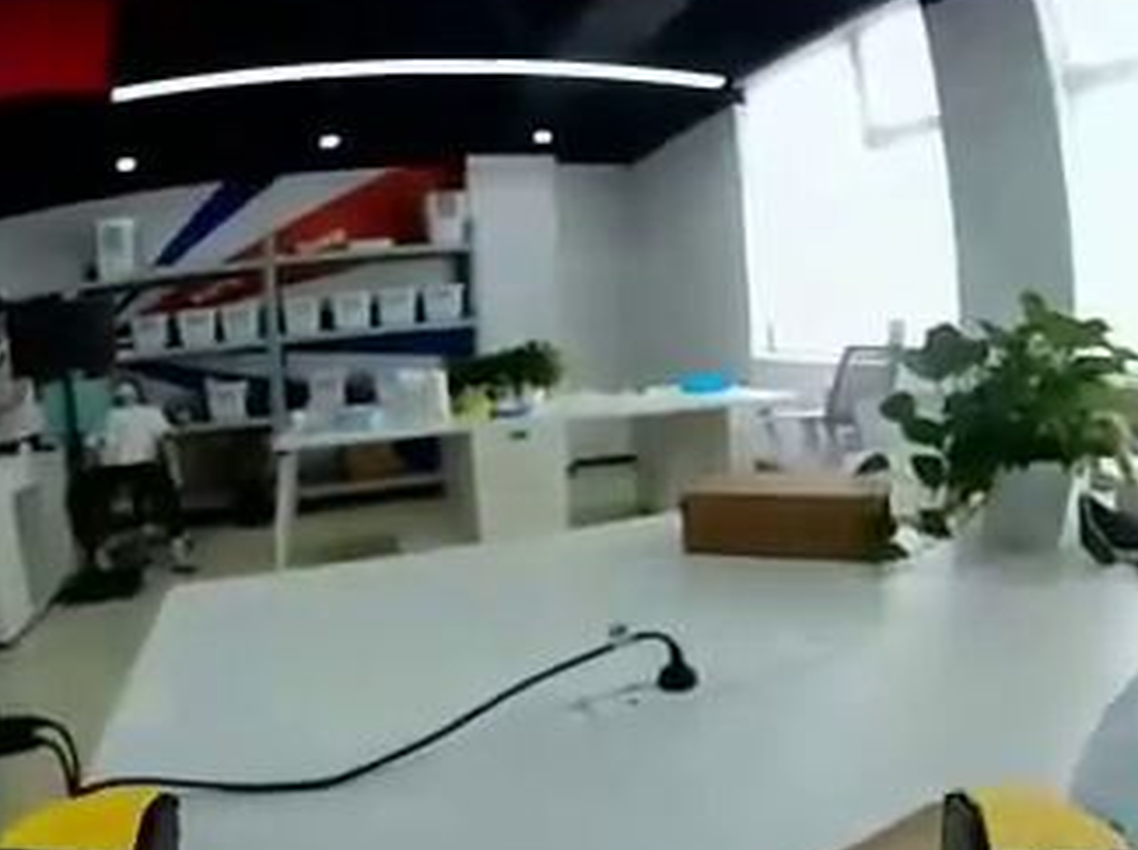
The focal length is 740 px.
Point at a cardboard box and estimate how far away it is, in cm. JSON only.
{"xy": [807, 519], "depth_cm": 94.9}
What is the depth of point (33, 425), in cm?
386.4
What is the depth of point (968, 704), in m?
0.538
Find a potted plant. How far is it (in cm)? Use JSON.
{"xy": [1024, 400], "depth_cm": 87.5}
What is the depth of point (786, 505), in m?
0.961
